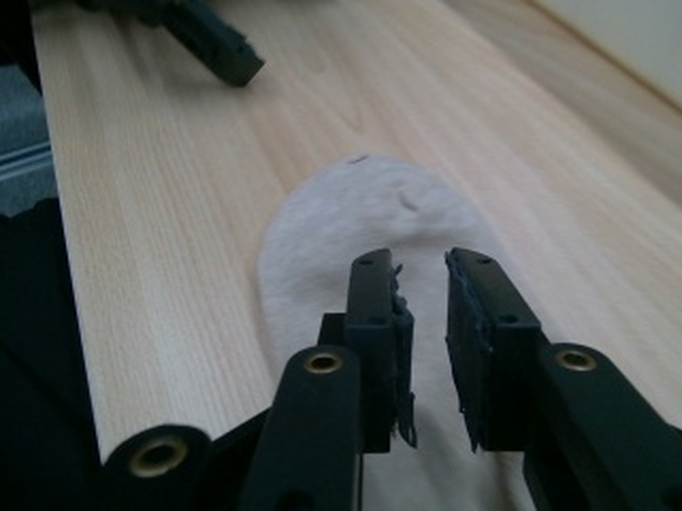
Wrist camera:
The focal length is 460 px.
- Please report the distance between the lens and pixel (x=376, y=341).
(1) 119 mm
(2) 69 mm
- (2) 69 mm
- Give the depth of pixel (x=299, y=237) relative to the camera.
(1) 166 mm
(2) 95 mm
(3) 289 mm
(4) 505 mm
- (1) 166 mm
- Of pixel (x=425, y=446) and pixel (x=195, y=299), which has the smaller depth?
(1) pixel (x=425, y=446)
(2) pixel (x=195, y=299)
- (1) pixel (x=425, y=446)
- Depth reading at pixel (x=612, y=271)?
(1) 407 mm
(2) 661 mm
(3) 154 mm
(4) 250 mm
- (3) 154 mm
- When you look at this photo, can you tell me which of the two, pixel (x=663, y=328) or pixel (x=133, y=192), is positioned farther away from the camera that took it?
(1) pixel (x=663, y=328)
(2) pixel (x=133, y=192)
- (2) pixel (x=133, y=192)
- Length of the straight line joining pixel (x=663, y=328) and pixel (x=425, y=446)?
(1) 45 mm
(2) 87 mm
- (2) 87 mm
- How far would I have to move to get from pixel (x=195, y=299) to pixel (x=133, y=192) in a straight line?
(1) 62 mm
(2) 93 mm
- (1) 62 mm
